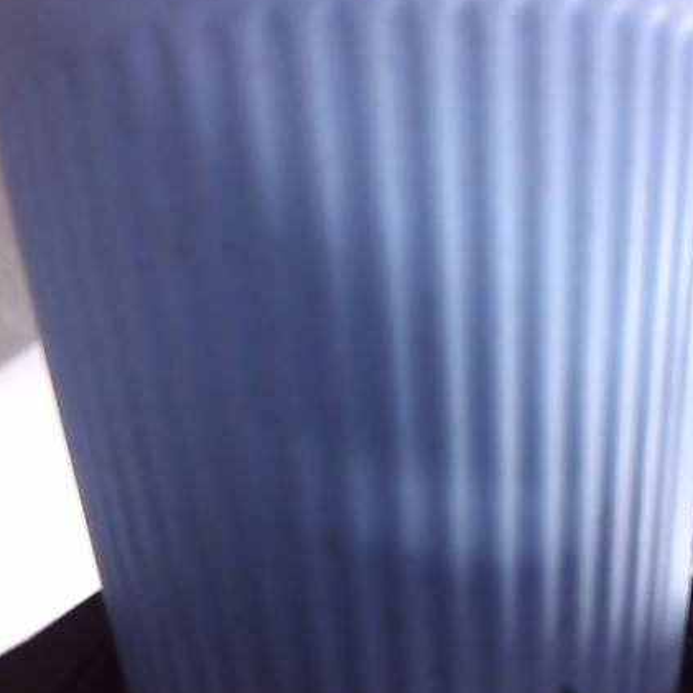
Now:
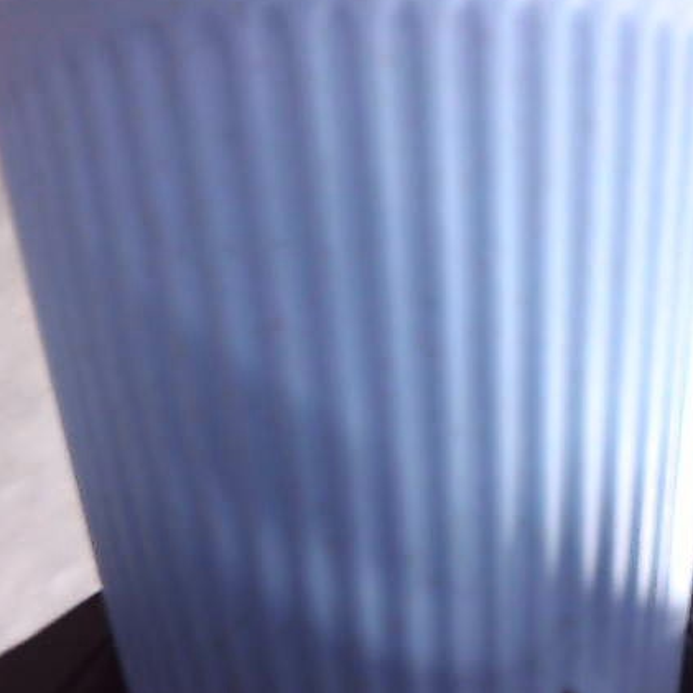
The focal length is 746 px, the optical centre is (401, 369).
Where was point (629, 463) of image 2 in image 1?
moved
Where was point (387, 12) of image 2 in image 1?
moved
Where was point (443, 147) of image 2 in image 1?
moved
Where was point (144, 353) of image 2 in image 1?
moved
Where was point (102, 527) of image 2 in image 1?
on the gripper
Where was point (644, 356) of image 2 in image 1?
moved
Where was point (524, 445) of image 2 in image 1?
moved
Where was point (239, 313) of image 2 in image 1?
moved
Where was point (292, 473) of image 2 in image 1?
moved
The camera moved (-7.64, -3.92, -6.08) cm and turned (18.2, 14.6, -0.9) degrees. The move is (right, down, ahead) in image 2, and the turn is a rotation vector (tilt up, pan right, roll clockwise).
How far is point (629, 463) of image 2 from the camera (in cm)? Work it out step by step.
Match in image 1: it moved, so can't triangulate
Depth ≈ 6.5 cm
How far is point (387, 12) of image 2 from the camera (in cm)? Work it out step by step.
Match in image 1: it moved, so can't triangulate
Depth ≈ 5.0 cm
